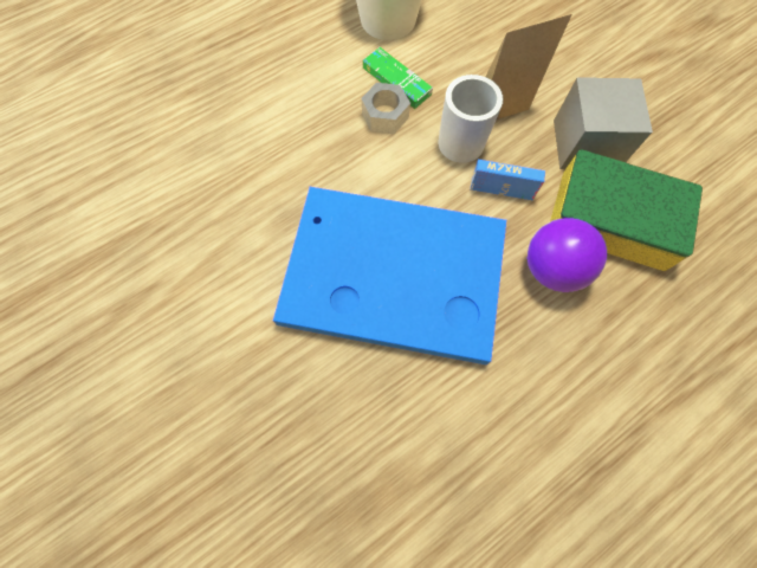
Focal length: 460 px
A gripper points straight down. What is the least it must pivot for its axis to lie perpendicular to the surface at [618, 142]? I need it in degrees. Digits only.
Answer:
90
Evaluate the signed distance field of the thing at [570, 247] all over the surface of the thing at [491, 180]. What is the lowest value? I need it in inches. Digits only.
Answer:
1.4
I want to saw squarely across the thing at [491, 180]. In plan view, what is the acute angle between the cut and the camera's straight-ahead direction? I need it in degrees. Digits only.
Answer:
11
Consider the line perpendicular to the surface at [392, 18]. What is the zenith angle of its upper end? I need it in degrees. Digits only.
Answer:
81
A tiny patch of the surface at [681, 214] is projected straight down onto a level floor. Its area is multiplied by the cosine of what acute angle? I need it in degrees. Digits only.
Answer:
0
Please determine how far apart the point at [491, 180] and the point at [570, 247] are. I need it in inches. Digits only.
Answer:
3.7
